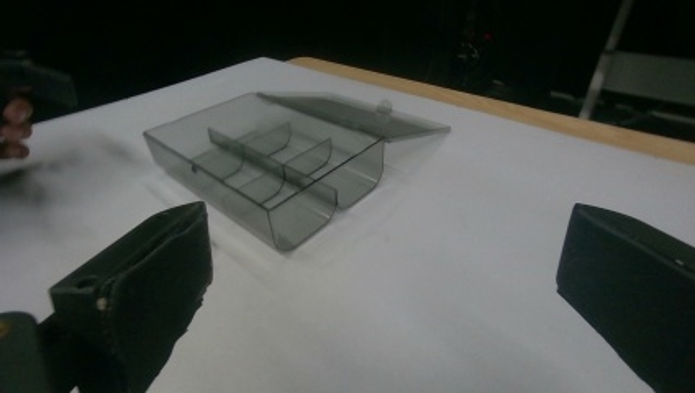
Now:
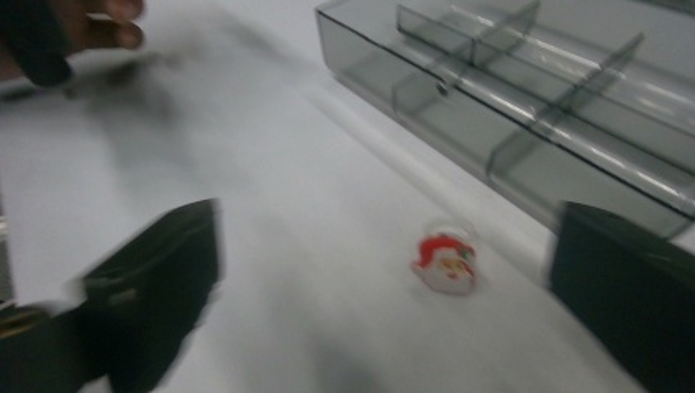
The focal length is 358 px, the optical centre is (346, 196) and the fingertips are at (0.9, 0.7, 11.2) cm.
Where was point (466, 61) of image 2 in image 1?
[245, 158]
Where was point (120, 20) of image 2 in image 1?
[11, 141]
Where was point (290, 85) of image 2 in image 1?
[134, 177]
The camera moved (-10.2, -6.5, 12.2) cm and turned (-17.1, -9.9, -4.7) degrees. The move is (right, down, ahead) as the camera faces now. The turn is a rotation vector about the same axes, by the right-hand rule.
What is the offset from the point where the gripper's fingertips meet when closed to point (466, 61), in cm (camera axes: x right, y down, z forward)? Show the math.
In image 1: (245, 158)
Lens distortion: small
Without the rotation = (245, 158) rotated by (17.1, 9.9, 4.7) degrees = (312, 40)
Disparity in x = 312 − 466 = -154 px
Pixels from centre = 312 − 346 = -34 px
Depth = (focal length × move right − pixels from centre × move ahead) / disparity = (358 × (-10.2) − (-34) × 12.2) / (-154) = (-3651.6 − (-414.8)) / (-154) = -3236.8 / (-154) = 21.0 cm
Right of the camera = (x − centre x) × depth / focal length = (466 − 346) × 21.0 / 358 = 7.0 cm
Down from the camera = (y − centre y) × depth / focal length = (61 − 196) × 21.0 / 358 = -7.9 cm
From the fingertips = (right, down, depth) − fingertips = (7.0, -7.9, 21.0) − (0.9, 0.7, 11.2) = (6.1, -8.6, 9.8) cm
Would closing now pinch that exact spot? no
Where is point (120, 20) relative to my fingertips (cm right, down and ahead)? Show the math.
In image 1: (11, 141)
Lens distortion: small, but the parallax is too slight for a reliable depth
Estimated depth ≈ 20.2 cm
Right of the camera ≈ -12.9 cm
Down from the camera ≈ -10.1 cm
From the fingertips = (right, down, depth) − fingertips = (-12.9, -10.1, 20.2) − (0.9, 0.7, 11.2) = (-13.8, -10.8, 9.0) cm
Would closing now pinch that exact spot? no
